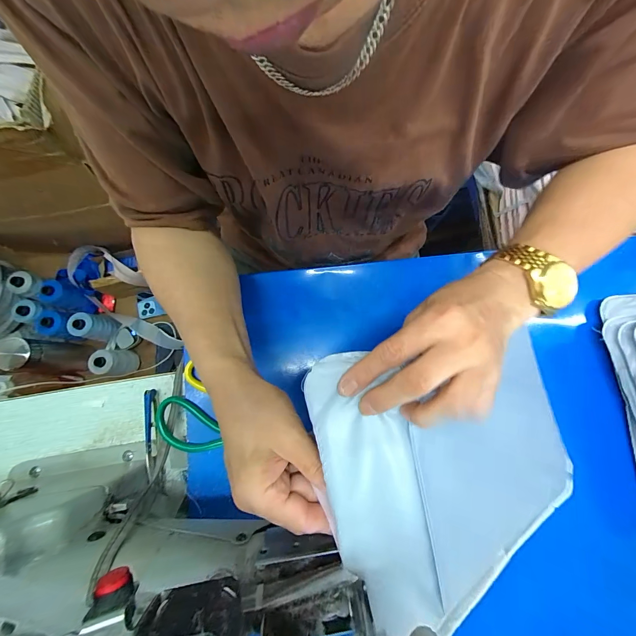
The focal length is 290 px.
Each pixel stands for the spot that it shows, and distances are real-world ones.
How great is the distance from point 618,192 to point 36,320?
1048mm

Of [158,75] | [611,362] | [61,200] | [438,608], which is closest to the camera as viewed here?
[158,75]

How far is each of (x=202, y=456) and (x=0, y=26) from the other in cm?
93.0

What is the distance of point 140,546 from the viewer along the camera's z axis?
0.24 meters

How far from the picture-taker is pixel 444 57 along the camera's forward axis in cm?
18.0

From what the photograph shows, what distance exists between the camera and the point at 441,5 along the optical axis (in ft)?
0.51

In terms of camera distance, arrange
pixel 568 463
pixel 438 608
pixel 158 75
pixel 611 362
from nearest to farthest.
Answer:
pixel 158 75 → pixel 438 608 → pixel 568 463 → pixel 611 362

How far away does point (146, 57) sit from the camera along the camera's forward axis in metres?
0.17

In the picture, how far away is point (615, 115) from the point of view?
220 millimetres

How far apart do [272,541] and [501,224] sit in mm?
628

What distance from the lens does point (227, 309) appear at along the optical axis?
28.2cm

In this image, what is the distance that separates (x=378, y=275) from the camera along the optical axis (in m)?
0.44

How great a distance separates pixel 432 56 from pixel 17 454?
60.3 cm

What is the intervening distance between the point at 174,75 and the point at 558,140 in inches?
12.10

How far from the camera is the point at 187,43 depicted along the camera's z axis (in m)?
0.17

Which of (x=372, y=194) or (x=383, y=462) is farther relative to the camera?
(x=372, y=194)

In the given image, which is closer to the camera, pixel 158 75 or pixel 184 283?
pixel 158 75

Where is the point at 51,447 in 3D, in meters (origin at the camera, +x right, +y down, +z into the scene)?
(-0.356, 0.173, 0.387)

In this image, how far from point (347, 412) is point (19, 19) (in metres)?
0.31

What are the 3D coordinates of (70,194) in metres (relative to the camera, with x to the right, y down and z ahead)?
(-0.466, -0.232, 0.547)

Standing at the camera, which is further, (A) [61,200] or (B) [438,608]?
(A) [61,200]

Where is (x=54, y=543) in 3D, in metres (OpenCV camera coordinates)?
(-0.210, 0.180, 0.231)

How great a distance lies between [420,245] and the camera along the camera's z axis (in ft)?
1.84
